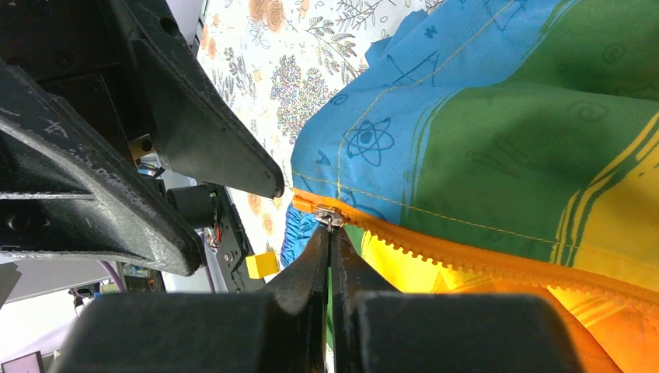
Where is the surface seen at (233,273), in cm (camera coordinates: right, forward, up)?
(-14.3, 48.5, -12.1)

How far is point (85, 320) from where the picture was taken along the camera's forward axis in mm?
33

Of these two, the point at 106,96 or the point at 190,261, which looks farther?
the point at 106,96

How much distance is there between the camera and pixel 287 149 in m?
0.340

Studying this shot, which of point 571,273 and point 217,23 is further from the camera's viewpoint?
point 217,23

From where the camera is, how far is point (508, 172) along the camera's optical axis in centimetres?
10.2

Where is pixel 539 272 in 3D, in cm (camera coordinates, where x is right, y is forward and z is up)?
(6.8, 10.9, -2.7)

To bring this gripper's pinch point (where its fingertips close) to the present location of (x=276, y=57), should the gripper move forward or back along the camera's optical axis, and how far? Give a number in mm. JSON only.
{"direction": "forward", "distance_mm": 187}

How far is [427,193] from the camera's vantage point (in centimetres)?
10.6

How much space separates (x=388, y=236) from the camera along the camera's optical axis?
11.3 centimetres

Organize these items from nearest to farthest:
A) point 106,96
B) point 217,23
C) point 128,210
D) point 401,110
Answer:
point 128,210, point 401,110, point 106,96, point 217,23

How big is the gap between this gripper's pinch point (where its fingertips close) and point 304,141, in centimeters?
4.7

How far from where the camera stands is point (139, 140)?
0.159 meters

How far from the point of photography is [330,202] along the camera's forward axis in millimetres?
124

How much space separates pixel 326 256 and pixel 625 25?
135 mm

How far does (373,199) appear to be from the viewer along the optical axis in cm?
11.3

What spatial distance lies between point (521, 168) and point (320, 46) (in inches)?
8.79

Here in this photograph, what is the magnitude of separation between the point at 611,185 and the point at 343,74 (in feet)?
0.668

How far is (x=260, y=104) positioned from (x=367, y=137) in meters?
0.286

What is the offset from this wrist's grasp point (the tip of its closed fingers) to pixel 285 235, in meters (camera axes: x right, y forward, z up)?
(-0.046, 0.184, -0.026)

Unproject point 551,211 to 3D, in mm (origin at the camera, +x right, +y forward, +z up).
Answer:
(67, 102, -7)

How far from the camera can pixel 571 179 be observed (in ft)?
0.325

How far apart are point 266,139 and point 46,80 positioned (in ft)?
0.816

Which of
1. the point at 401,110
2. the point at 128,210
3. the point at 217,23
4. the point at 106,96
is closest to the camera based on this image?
the point at 128,210

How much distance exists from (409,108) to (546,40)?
0.071 m

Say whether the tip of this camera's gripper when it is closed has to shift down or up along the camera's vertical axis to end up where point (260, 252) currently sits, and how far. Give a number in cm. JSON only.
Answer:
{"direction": "down", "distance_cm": 6.0}
